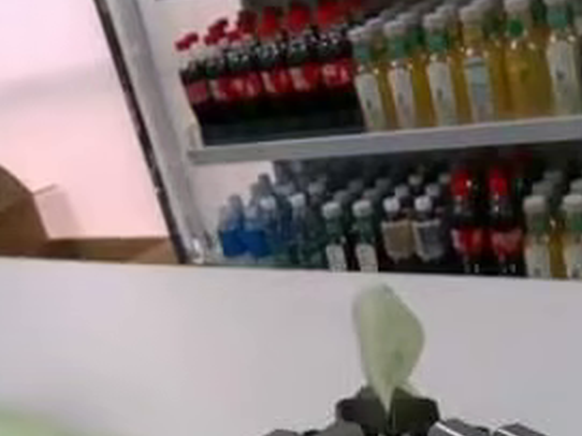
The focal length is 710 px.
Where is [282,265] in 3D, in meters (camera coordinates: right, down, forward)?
(-0.016, 0.107, 1.610)

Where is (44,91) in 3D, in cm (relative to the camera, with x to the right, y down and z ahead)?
(-91.4, -46.9, 280.5)

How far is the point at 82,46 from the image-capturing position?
258.8 cm

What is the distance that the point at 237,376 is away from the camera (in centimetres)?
50.1

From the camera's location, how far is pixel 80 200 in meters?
2.985

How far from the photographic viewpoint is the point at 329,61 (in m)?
1.360

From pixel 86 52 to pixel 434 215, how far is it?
1678 mm

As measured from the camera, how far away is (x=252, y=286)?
639 mm

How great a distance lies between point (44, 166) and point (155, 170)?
1.583 meters

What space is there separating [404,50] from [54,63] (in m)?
1.793

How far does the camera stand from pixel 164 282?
2.323ft

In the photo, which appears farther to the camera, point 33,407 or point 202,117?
point 202,117

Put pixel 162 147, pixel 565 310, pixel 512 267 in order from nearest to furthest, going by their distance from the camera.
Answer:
pixel 565 310 → pixel 512 267 → pixel 162 147

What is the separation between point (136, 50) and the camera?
2283 mm

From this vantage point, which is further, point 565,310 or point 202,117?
point 202,117

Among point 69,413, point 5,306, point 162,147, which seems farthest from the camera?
point 162,147

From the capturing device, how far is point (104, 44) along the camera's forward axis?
2.528 metres

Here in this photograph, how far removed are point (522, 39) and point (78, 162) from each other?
2.106 meters

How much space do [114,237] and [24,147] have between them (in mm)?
523

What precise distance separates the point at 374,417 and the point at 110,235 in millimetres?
2845

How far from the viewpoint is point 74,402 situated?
530mm

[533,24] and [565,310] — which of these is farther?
[533,24]

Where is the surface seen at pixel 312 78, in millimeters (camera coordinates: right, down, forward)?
(45, -267, 1390)
